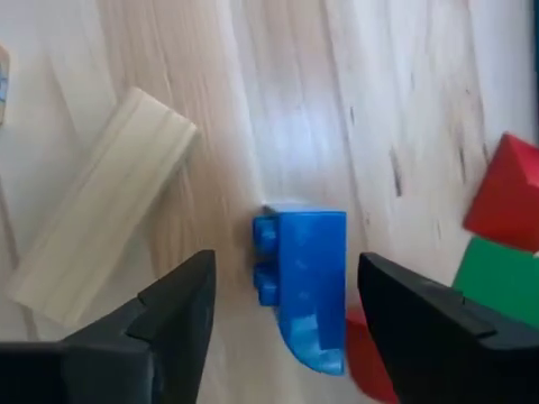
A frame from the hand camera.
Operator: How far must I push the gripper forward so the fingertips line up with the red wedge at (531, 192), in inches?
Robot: 0.7 inches.
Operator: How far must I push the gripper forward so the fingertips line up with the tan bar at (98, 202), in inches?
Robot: 0.4 inches.
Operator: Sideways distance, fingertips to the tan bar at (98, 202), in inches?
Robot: Left: 2.3 inches.
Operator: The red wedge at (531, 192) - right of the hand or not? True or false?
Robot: True.
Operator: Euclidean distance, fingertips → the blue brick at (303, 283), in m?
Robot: 0.013 meters.
